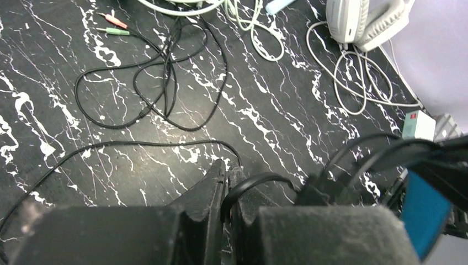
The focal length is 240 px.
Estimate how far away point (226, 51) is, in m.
0.437
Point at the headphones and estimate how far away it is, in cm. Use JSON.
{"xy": [361, 27], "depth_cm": 47.1}
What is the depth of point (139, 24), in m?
0.392
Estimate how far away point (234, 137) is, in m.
0.413
